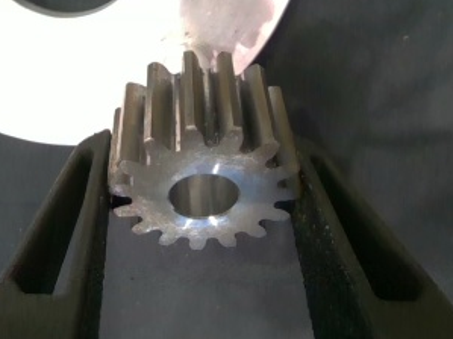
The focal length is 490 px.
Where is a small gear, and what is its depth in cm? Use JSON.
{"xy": [205, 155], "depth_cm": 9.8}
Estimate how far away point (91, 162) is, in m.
0.109
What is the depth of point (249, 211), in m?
0.108
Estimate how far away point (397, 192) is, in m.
0.189
